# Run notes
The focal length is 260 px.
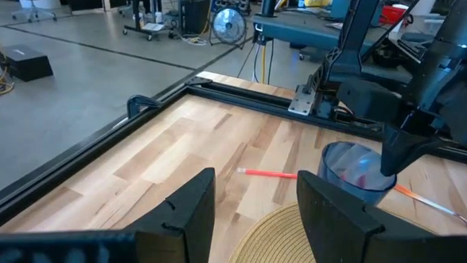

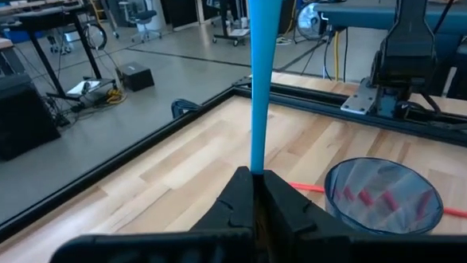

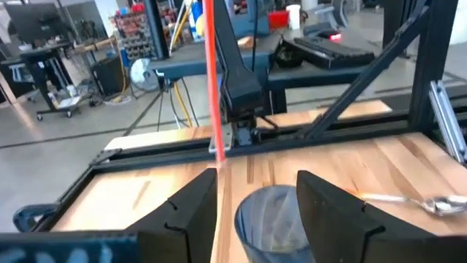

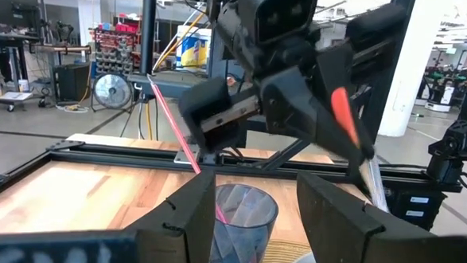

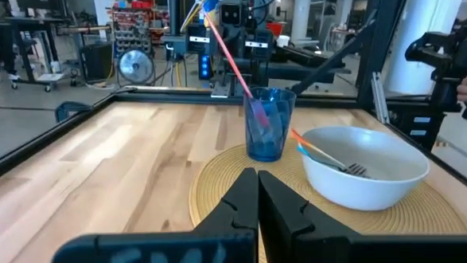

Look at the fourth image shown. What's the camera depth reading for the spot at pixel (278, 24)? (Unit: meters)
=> 0.2 meters.
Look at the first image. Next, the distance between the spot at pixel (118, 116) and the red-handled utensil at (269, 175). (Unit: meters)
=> 2.0 meters.
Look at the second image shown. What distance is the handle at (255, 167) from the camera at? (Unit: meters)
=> 0.1 meters.
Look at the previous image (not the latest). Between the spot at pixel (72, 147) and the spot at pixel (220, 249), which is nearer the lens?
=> The spot at pixel (220, 249).
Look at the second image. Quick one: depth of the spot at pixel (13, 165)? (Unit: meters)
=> 2.1 meters.
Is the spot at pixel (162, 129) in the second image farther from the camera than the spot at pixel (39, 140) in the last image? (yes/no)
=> Yes.
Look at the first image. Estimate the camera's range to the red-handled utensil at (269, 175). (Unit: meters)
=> 0.5 meters.
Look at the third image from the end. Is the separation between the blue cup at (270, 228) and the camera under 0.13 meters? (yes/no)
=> No.
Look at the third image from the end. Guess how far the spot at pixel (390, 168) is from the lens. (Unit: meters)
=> 0.4 meters.
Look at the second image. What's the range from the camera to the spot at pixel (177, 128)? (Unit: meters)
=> 0.6 meters.
